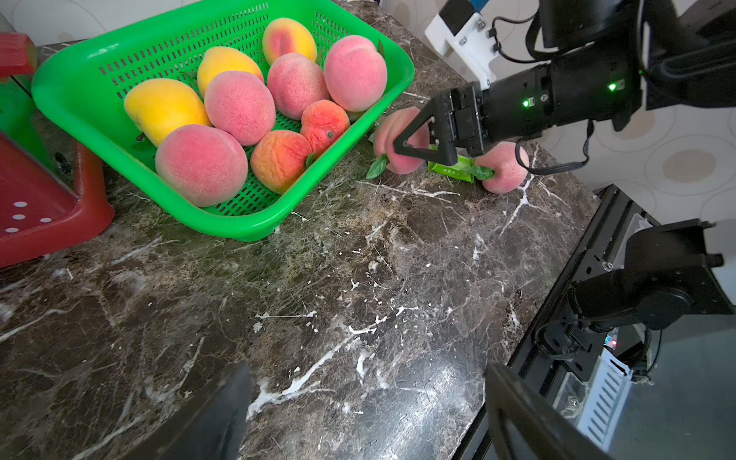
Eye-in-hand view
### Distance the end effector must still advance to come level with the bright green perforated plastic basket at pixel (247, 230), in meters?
Around 0.126 meters forward.

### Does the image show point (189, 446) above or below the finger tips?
Point (189, 446) appears below the finger tips in the image.

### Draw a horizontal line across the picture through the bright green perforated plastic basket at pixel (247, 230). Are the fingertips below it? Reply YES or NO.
YES.

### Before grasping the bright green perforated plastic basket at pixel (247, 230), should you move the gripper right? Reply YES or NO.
NO.

